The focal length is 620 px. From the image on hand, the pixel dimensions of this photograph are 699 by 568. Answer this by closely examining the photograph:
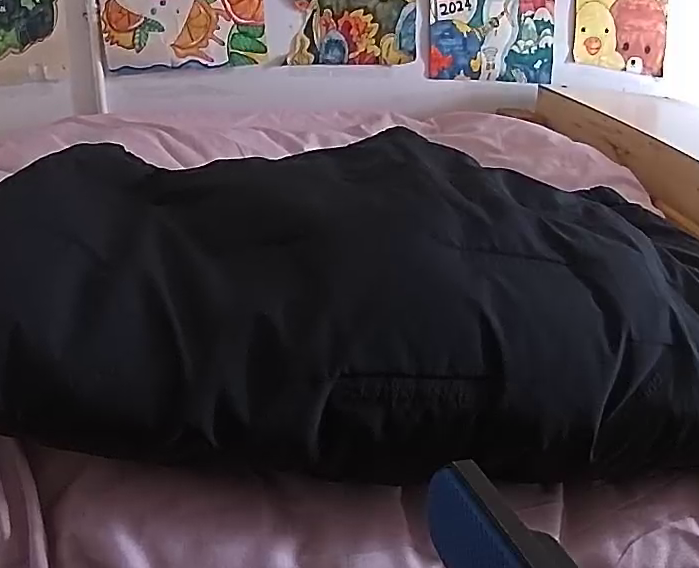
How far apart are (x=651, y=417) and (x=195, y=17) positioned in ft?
2.861

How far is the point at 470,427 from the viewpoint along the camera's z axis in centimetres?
25.6

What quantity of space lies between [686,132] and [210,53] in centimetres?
97.8

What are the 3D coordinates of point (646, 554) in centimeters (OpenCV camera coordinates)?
(17.6, 14.4, 29.3)

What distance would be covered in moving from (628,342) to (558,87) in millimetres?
931

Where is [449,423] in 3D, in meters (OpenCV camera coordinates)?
(0.044, 0.057, 0.254)

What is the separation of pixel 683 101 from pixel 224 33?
95.8 centimetres

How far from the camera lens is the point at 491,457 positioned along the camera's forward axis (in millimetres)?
263

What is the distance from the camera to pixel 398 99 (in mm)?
1048

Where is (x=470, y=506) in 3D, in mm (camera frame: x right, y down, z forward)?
(24, 39, 106)

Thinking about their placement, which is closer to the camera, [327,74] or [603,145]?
[603,145]

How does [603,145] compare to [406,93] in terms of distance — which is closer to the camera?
[603,145]

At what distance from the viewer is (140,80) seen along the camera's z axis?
92.0cm

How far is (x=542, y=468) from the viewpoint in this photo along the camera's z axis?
27.2cm

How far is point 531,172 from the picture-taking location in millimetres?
790

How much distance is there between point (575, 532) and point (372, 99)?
2.822ft

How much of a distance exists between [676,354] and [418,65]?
2.748 ft

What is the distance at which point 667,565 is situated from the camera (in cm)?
28.7

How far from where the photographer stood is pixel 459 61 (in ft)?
3.396

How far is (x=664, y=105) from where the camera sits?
112.7 centimetres
